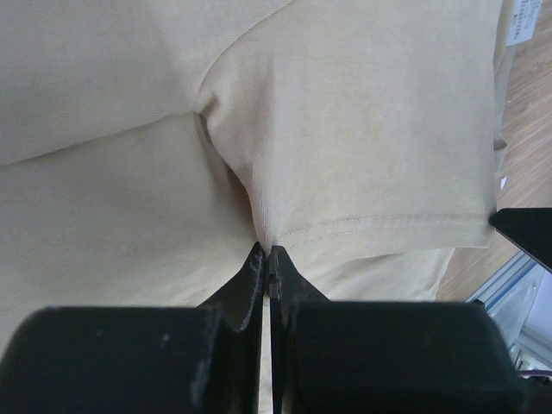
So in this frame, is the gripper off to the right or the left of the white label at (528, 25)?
Left.
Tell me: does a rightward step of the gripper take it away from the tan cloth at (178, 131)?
Yes.
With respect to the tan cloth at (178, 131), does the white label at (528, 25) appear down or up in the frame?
Up.
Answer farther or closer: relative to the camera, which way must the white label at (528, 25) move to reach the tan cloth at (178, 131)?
Closer.
